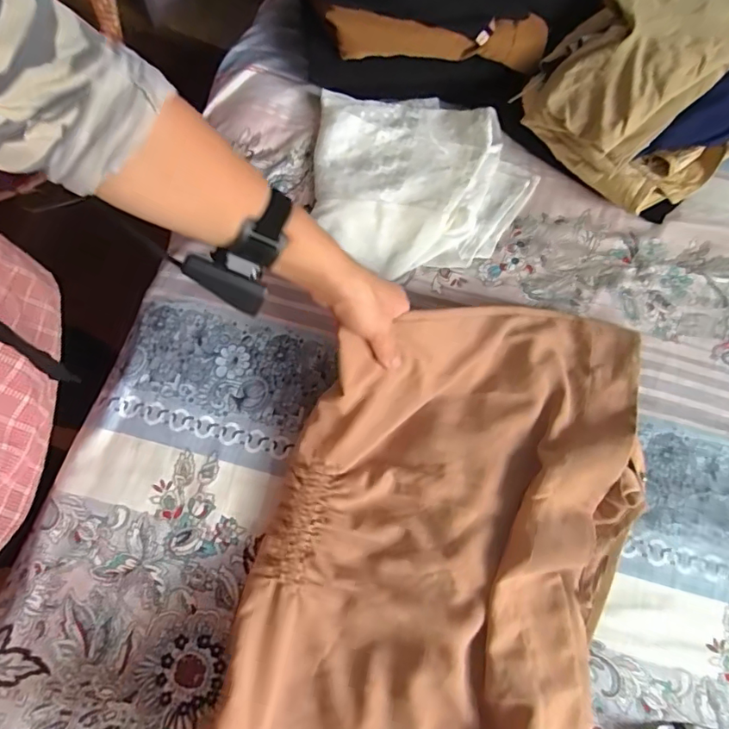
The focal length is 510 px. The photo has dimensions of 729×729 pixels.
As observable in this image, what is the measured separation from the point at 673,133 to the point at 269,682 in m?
0.670

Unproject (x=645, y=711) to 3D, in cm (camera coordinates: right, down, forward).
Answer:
(26.6, 32.6, 49.5)

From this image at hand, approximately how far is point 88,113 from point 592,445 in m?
0.495

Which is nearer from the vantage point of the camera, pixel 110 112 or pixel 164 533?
pixel 110 112

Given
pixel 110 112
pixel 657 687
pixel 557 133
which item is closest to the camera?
pixel 110 112

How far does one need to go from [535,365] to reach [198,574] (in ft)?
1.330

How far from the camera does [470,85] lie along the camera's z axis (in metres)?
0.613

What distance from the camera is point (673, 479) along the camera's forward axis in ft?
1.753

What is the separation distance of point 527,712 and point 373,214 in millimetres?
514

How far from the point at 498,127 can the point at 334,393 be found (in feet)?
1.345

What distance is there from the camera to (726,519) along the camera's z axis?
0.526m

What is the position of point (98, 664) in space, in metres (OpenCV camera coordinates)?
(-0.252, 0.284, 0.518)

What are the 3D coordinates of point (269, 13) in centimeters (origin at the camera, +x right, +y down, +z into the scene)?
(-12.9, -47.8, 67.5)

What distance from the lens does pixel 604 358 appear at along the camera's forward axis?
54.4 centimetres

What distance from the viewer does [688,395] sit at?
55.3 cm

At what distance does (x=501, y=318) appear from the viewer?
1.788 feet

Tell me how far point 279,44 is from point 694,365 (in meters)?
0.658

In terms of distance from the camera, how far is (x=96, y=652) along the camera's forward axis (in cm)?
52.0

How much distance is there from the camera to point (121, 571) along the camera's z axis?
1.764 ft

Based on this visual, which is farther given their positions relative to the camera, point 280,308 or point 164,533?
point 280,308

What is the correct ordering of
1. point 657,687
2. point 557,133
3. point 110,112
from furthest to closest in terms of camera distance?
point 557,133 → point 657,687 → point 110,112

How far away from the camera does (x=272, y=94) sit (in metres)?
0.652
